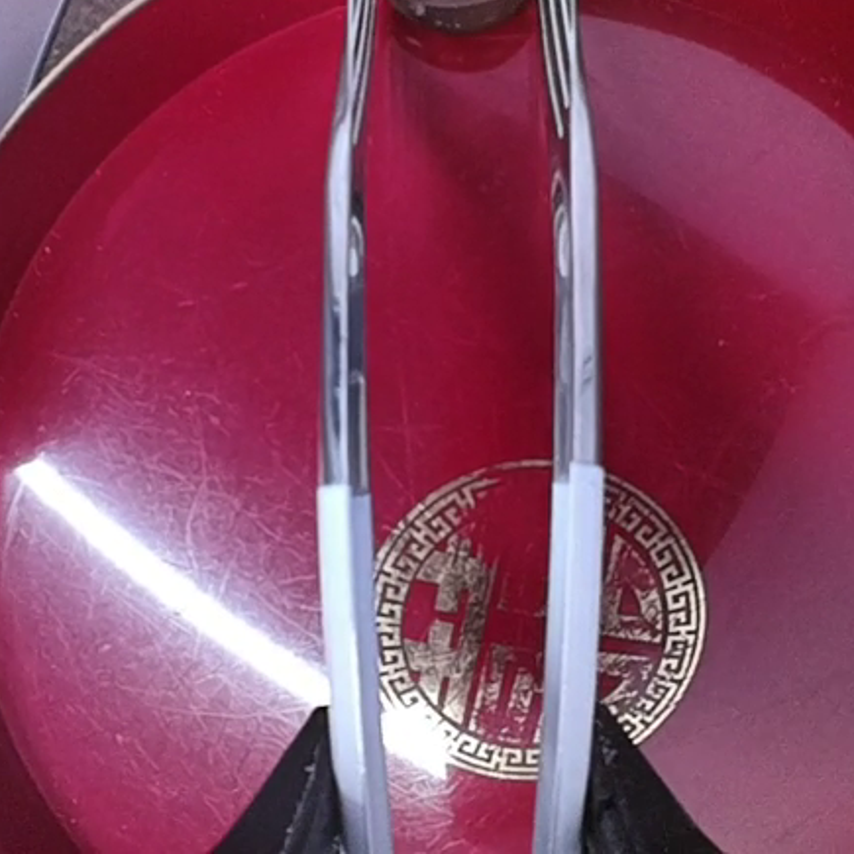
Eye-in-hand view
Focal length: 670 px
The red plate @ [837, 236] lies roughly 12.2cm from the fingertips.
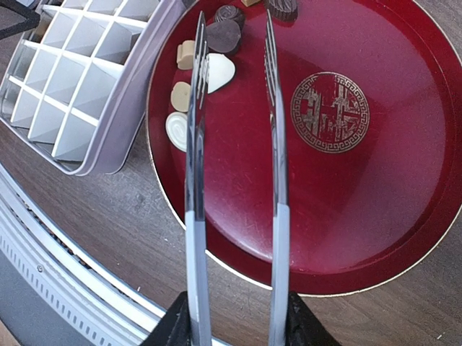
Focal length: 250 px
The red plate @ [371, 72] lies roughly 20.8cm from the fingertips.
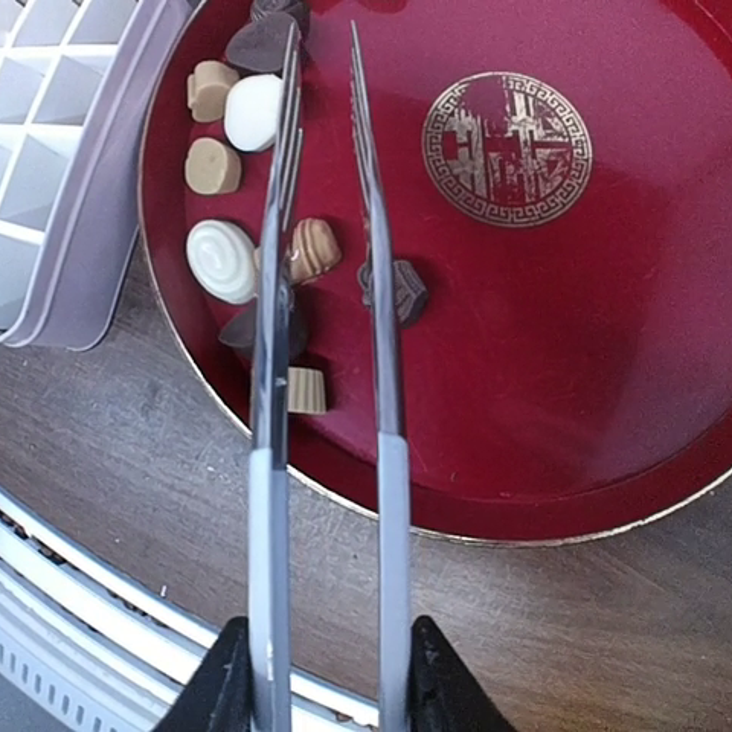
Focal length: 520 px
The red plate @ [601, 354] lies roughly 14.6cm from the fingertips.
